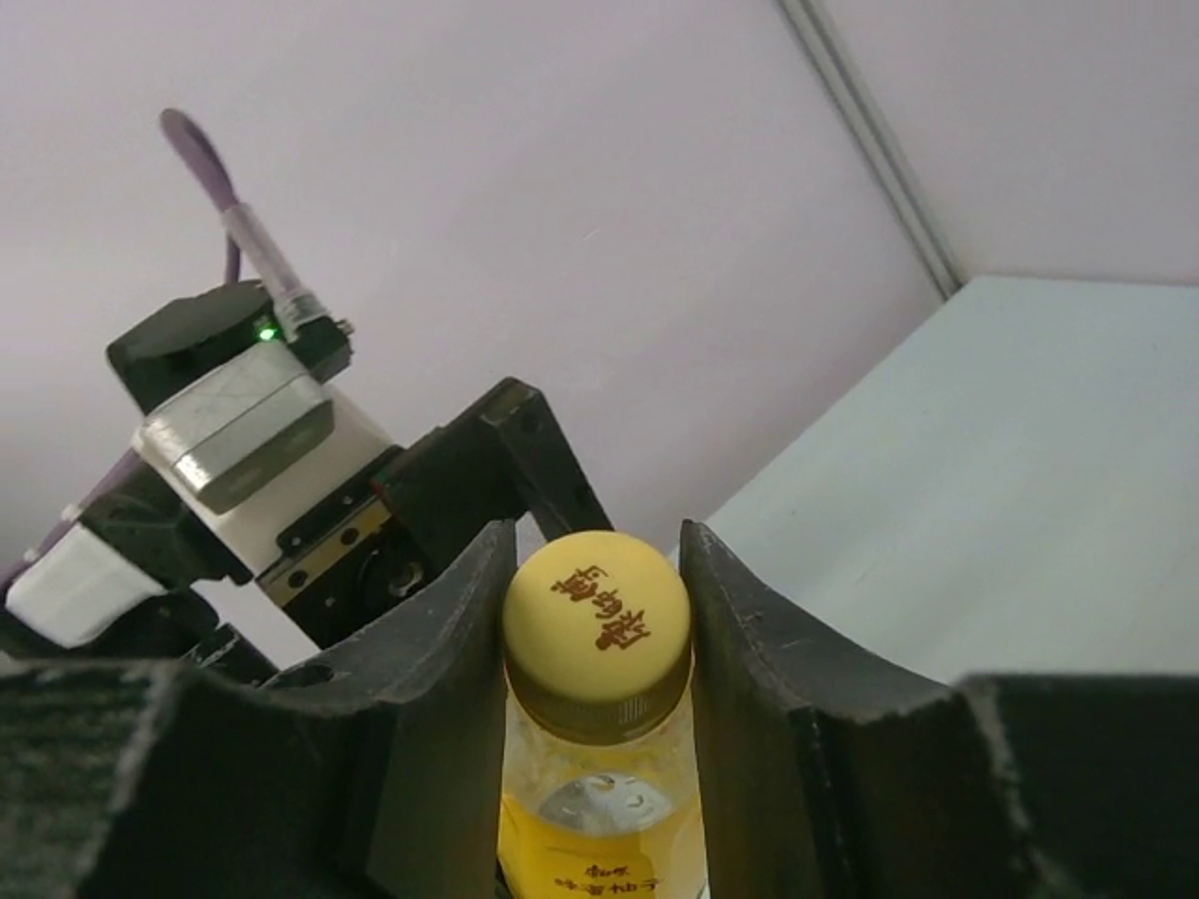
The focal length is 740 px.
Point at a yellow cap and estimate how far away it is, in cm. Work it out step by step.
Location: (596, 609)
Edge pixels: (596, 532), (596, 744)
Size in pixels = 744 - 532 = 212 px
Actual size: about 3.4 cm
Depth = focal length * actual size / size in pixels = 740 * 3.4 / 212 = 11.9 cm
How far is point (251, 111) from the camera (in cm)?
67.7
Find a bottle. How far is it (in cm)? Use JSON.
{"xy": [602, 819], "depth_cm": 13.1}
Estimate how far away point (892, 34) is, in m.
0.718
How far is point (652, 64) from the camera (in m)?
0.765
